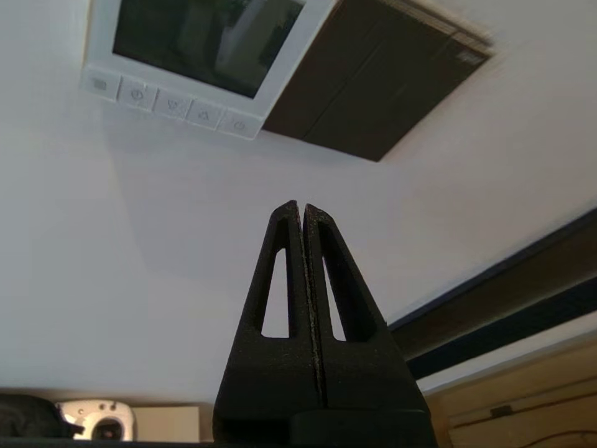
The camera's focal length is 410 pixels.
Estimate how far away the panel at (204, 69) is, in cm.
17.7
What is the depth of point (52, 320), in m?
0.408
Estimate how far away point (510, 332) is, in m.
0.634
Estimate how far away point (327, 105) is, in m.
0.205
